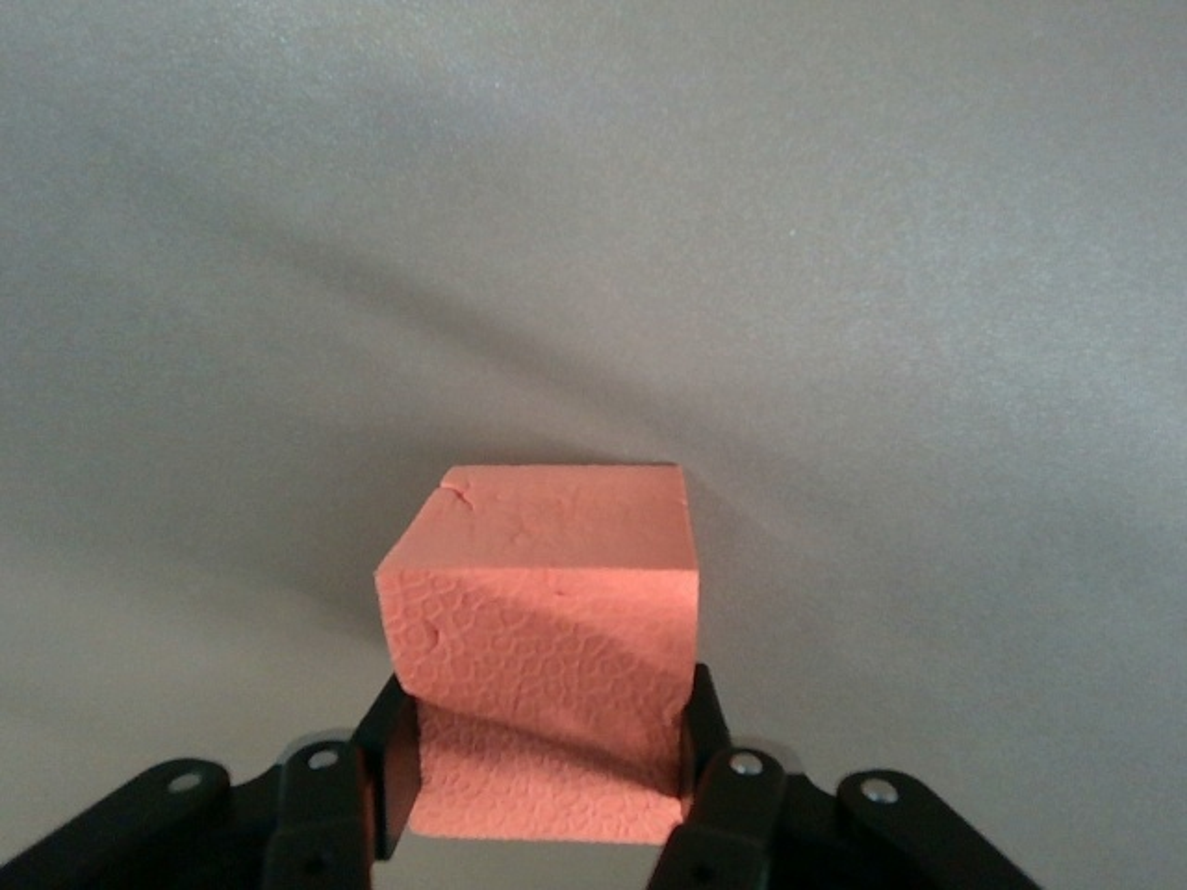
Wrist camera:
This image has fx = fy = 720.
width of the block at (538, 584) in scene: 5.7 cm
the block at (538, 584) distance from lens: 13.0 cm
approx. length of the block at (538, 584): 8.2 cm
